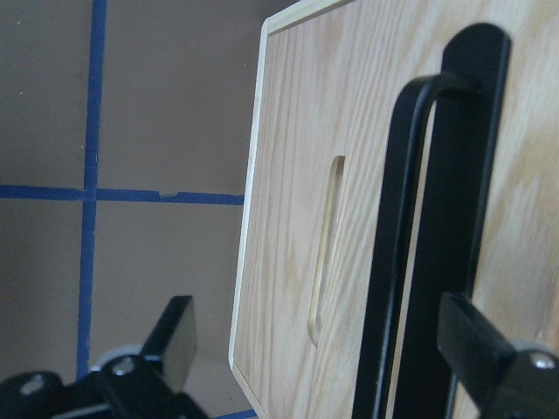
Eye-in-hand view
To be in line with the oblong notch near column 323, row 253, the fingertips should slide 10 mm right.
For the fingertips to be even with the oblong notch near column 323, row 253, the arm must advance 102 mm.
